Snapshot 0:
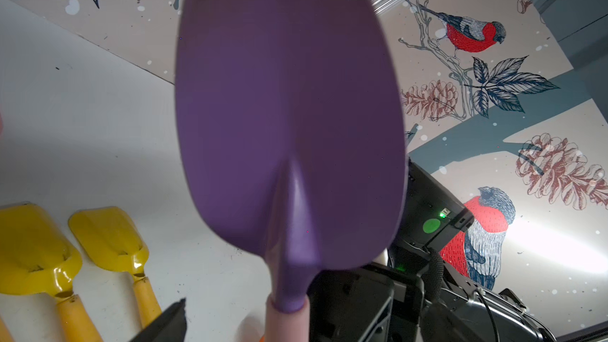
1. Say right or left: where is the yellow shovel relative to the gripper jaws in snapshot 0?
left
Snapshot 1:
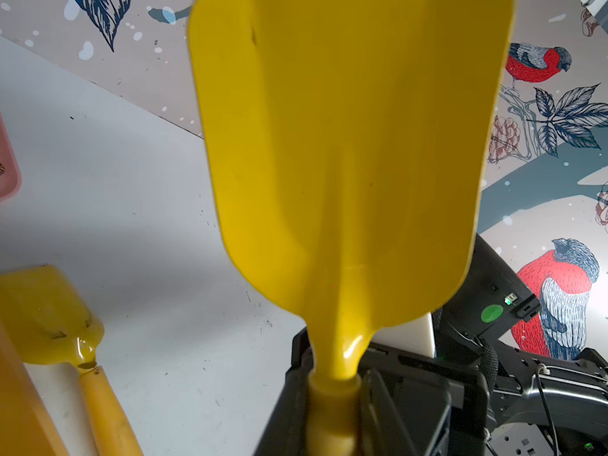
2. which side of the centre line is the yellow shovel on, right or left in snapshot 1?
left
